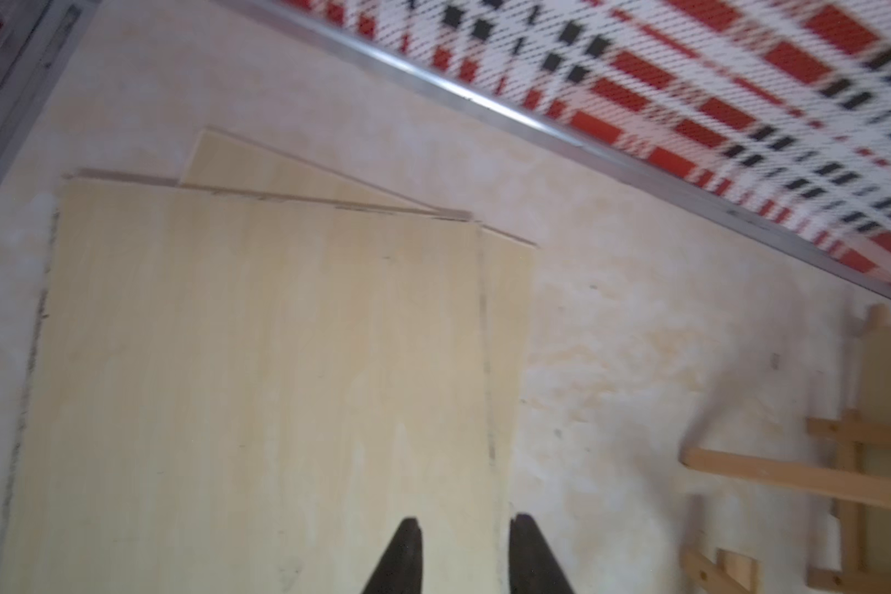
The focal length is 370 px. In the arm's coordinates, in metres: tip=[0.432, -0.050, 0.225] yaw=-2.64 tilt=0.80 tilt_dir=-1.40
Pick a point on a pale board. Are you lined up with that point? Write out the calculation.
Pale board: pixel (256, 414)
Going straight down, the gripper lands at: (376, 472)
Gap right in the picture ≈ -0.087 m
Gap up in the picture ≈ 0.039 m
Picture right, in the arm's axes = (cos(yaw), sin(yaw)) = (cos(-2.64), sin(-2.64)) = (-0.877, -0.481)
Picture up, in the arm's axes = (-sin(yaw), cos(yaw)) = (0.481, -0.877)
Move = gap right × picture right + gap up × picture up = -0.087 × (-0.877, -0.481) + 0.039 × (0.481, -0.877) = (0.095, 0.008) m
New position = tip + move = (0.432, -0.050) + (0.095, 0.008) = (0.527, -0.042) m
Length of the move = √(0.095² + 0.008²) = 0.095 m
Lined up (within 0.02 m)? 0.095 ≥ 0.02, so no
